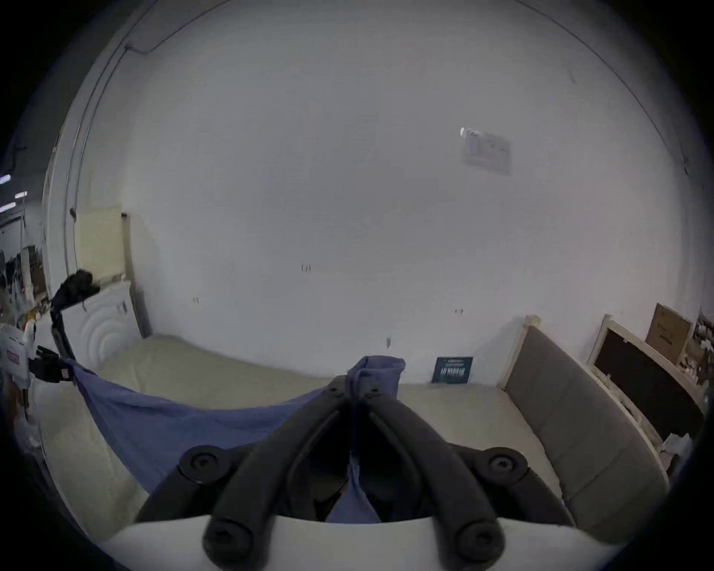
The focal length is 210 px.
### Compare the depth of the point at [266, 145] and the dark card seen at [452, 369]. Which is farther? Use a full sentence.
Seen from the camera, of the point at [266, 145] and the dark card seen at [452, 369] the further one is the dark card seen at [452, 369].

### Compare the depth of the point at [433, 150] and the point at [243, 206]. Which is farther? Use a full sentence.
Seen from the camera, of the point at [433, 150] and the point at [243, 206] the further one is the point at [243, 206].

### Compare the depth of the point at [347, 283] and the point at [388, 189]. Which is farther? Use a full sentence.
Seen from the camera, of the point at [347, 283] and the point at [388, 189] the further one is the point at [347, 283].

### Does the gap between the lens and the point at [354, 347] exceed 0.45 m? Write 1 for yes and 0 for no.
1

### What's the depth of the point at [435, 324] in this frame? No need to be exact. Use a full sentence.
The point at [435, 324] sits 0.80 m from the camera.

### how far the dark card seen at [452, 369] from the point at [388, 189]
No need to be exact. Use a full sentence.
Measured in 3D, the distance from the dark card seen at [452, 369] to the point at [388, 189] is 0.80 m.

